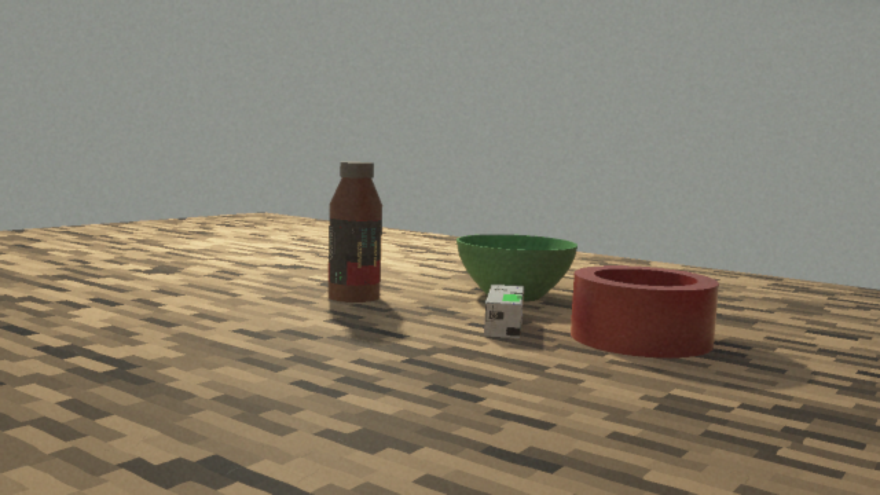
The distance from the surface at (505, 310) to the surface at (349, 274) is 167 mm.
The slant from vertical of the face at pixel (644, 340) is 0°.
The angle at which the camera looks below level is 8°.
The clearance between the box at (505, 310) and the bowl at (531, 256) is 39 mm.
